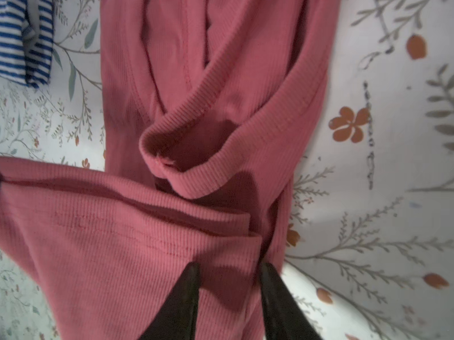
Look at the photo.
### The gripper should point straight at the striped cloth seen at (5, 43). How far must it move in each in-plane direction? Round it. Answer in a sentence.
Move the gripper 10 inches left and 4 inches up.

### What's the range from the camera to the striped cloth seen at (5, 43)? Round it. Tell me briefly.
About 8 inches.

